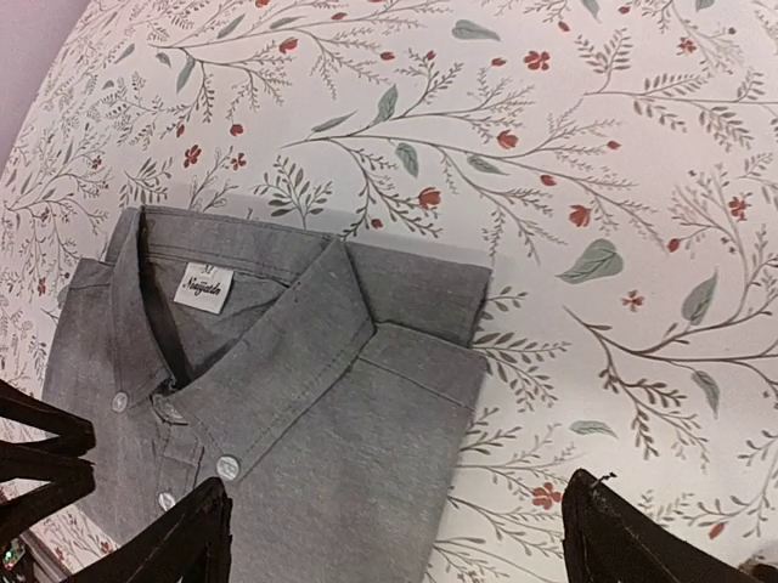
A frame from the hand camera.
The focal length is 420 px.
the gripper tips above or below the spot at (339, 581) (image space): above
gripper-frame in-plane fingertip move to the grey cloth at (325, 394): 3.1 centimetres left, then 3.5 centimetres down
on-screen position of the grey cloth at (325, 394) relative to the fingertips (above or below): above
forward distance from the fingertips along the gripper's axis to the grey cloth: 8.5 centimetres
